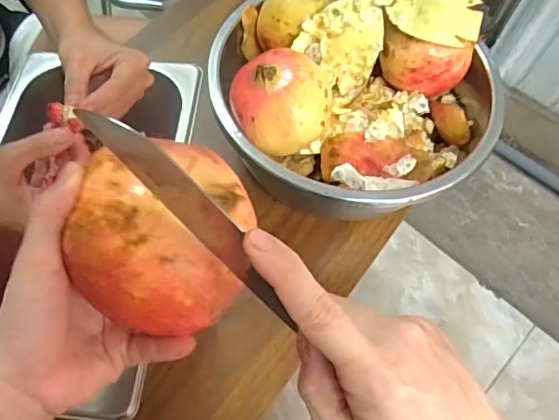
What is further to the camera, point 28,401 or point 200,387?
point 200,387

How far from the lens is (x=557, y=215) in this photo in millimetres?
1115

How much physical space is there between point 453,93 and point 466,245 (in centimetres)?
58.2

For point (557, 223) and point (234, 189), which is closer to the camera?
point (234, 189)

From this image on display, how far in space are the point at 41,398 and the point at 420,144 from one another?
38.8cm

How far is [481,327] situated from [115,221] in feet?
2.947

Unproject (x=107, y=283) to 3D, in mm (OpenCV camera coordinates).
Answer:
(-79, 34, 232)

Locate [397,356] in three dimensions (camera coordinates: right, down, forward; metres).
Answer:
(0.047, 0.059, 0.208)

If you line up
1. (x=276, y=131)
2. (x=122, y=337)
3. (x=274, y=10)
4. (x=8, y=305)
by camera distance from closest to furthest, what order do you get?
(x=8, y=305), (x=122, y=337), (x=276, y=131), (x=274, y=10)

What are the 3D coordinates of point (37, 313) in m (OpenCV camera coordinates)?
(-0.116, 0.050, 0.239)

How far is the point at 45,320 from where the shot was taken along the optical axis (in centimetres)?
24.1

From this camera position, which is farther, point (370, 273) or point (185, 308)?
point (370, 273)

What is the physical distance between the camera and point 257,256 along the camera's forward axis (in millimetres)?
204

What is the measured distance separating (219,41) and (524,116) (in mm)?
849

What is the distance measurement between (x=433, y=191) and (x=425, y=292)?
24.28 inches

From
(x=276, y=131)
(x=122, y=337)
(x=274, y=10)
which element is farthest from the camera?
(x=274, y=10)

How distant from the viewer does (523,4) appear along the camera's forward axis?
38.19 inches

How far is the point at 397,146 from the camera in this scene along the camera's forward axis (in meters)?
0.488

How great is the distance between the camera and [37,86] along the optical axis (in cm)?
46.3

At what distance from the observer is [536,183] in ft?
3.747

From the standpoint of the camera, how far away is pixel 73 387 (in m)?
0.253

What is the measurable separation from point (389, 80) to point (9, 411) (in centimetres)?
43.1

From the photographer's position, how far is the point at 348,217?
21.32 inches
